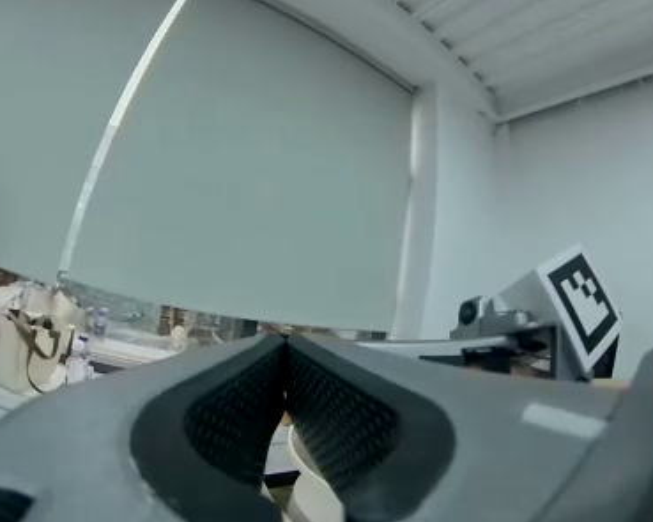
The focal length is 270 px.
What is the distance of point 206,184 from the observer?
3.478 ft

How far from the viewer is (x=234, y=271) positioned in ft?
3.801

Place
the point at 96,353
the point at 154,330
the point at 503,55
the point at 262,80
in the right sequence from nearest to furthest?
the point at 96,353, the point at 262,80, the point at 154,330, the point at 503,55

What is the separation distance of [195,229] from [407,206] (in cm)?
137.2

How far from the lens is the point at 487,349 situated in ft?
0.485

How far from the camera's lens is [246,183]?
1166 millimetres

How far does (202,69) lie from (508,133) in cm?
269.3

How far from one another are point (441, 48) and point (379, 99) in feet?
2.403

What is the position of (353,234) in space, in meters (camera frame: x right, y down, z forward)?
(0.152, -0.148, 1.532)

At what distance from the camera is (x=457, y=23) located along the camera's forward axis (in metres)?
1.451

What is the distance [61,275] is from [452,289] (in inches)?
82.64

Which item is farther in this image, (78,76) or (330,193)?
(330,193)

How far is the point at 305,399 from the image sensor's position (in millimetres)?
104

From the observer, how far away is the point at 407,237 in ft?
5.838

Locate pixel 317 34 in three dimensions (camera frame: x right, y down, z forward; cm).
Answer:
(-0.6, -144.1, 134.7)

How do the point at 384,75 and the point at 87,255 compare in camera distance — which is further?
the point at 384,75

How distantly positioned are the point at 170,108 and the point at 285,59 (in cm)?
74.1

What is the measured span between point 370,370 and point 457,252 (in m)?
1.928

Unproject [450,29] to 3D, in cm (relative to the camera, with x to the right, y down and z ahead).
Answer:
(102.9, -167.3, 151.2)

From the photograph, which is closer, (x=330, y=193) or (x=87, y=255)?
(x=87, y=255)

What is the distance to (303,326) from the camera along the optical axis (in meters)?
1.375

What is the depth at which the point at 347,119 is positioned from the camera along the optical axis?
1494 mm

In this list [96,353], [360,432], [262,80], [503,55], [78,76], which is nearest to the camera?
[360,432]
